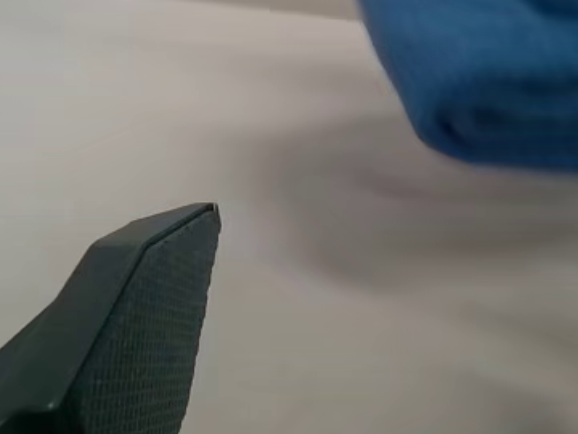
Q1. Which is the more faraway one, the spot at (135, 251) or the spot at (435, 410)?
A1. the spot at (435, 410)

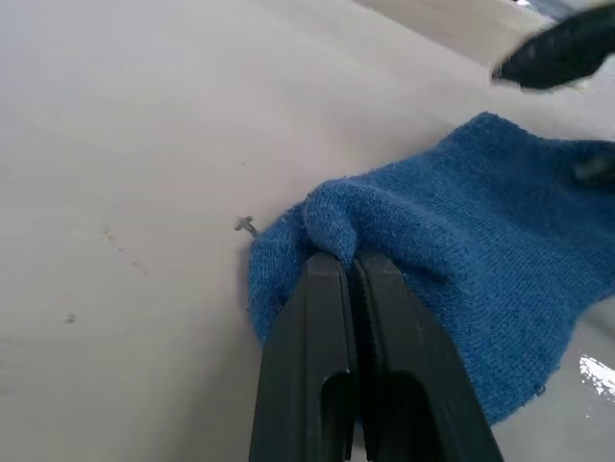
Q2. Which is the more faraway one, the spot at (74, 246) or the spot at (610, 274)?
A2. the spot at (610, 274)

